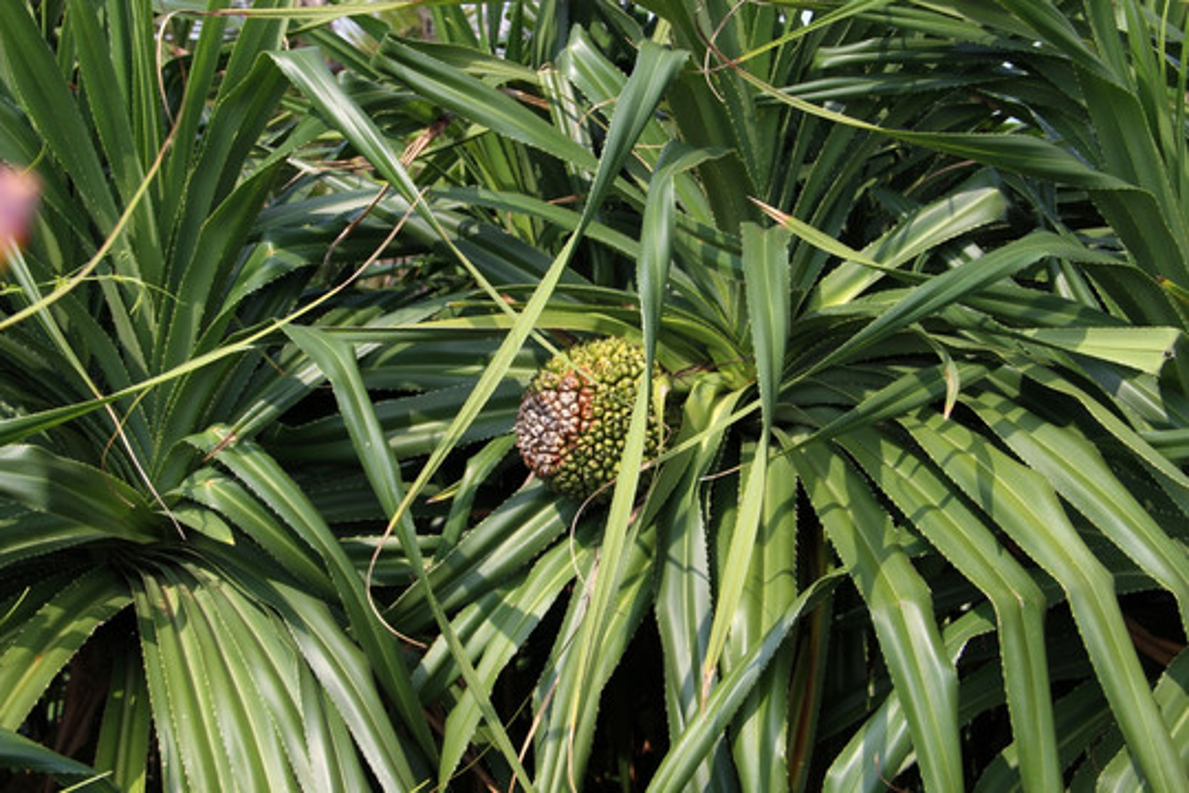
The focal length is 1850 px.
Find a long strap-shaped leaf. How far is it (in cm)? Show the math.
Pixel: (333, 560)
Endpoints: (223, 428), (434, 752)
Span in pixels = √((434 − 223)² + (752 − 428)²) = 387 px
Physical span ≈ 42.4 cm
Distance from the camera = focal length × physical span / span in pixels = 1850 × 42.4 / 387 = 202.7 cm
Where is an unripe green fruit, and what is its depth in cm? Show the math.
Pixel: (584, 415)
Endpoints: (549, 485), (622, 340)
Span in pixels = √((622 − 549)² + (485 − 340)²) = 162 px
Physical span ≈ 18.3 cm
Distance from the camera = focal length × physical span / span in pixels = 1850 × 18.3 / 162 = 209.0 cm
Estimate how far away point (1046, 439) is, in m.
1.976
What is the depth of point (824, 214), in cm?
232.0
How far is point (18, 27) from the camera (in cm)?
211.4
